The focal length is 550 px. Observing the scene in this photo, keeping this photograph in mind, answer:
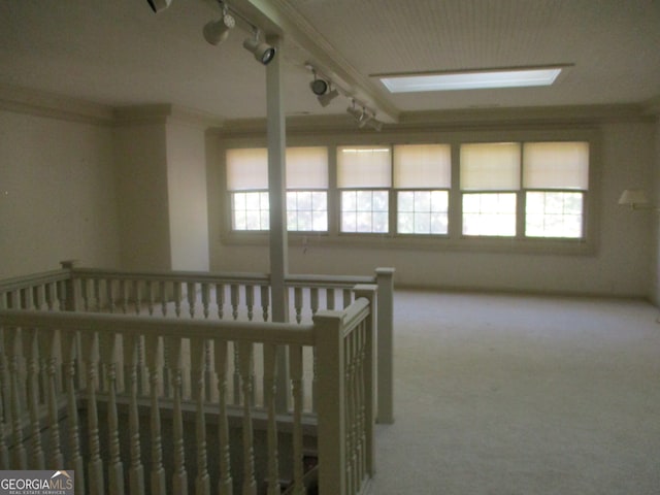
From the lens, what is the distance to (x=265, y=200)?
9398 mm

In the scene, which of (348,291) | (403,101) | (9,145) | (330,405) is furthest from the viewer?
(403,101)

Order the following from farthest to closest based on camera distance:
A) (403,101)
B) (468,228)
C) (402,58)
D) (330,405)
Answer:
(468,228) > (403,101) > (402,58) > (330,405)

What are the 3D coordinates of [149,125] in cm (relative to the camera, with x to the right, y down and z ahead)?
(-246, -166, 749)

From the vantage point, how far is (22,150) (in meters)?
6.16

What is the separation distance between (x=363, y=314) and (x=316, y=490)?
1.30m

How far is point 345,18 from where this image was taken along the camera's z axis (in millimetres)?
3732

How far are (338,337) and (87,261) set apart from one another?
6043 mm

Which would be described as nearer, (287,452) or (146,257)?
(287,452)

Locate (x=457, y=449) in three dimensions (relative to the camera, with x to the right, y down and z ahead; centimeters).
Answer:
(76, 120, 329)

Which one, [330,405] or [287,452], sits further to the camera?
[287,452]

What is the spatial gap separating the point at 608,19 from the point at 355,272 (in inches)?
228

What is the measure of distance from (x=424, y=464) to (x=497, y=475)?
40cm

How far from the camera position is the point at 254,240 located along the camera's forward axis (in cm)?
945

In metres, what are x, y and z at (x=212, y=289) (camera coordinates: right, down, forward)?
(-1.78, 0.64, 8.41)

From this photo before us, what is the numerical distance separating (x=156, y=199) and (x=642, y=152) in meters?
6.78

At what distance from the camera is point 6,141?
5953 mm

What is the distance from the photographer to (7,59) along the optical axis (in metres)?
4.77

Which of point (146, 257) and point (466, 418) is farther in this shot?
point (146, 257)

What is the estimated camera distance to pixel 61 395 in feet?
13.3

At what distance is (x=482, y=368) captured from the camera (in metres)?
4.75

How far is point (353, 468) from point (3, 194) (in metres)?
5.20

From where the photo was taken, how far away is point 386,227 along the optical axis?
895 cm
